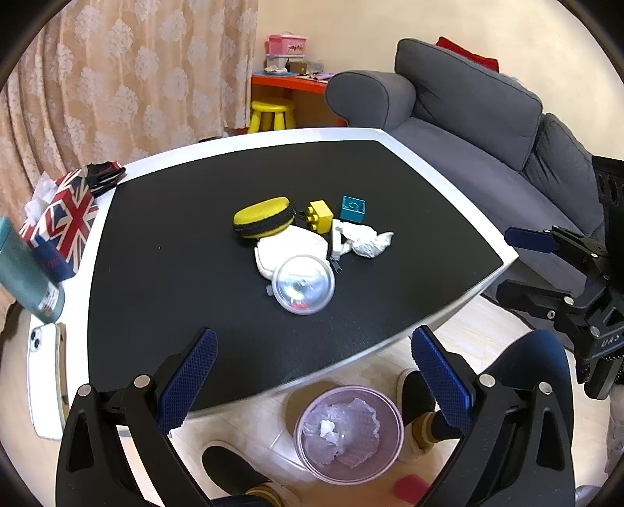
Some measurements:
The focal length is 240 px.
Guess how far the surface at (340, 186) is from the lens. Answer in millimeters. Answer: 401 millimeters
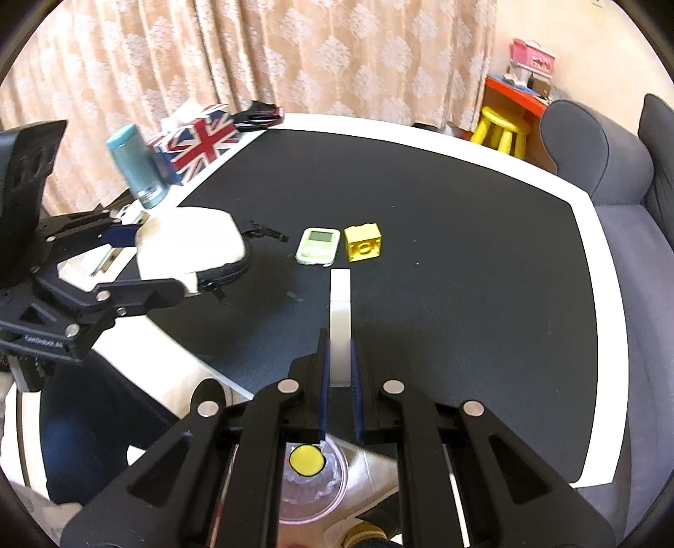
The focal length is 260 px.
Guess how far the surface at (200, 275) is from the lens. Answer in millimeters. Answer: 133 millimeters
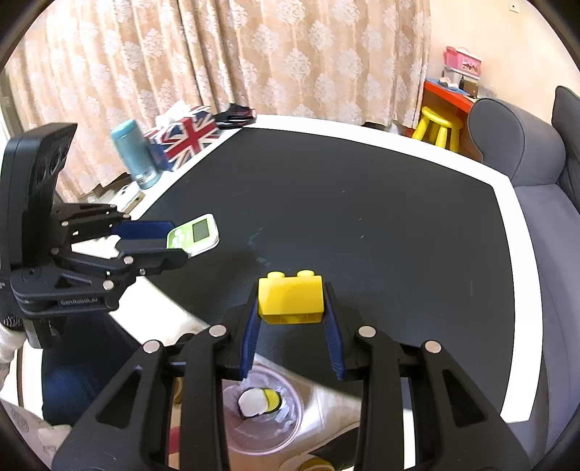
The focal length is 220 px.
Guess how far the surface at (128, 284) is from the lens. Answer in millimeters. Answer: 116 millimeters
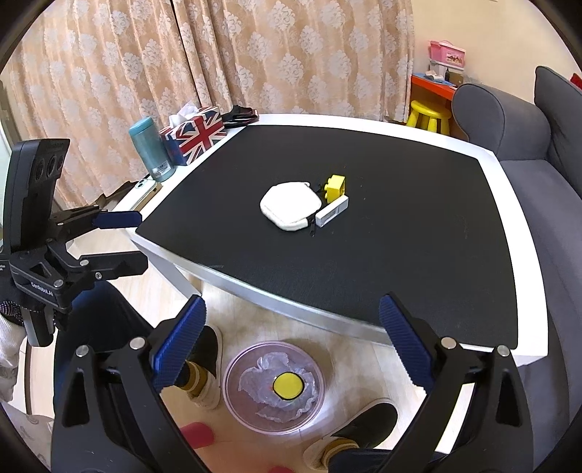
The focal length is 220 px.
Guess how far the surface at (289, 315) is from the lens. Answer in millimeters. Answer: 265 millimeters
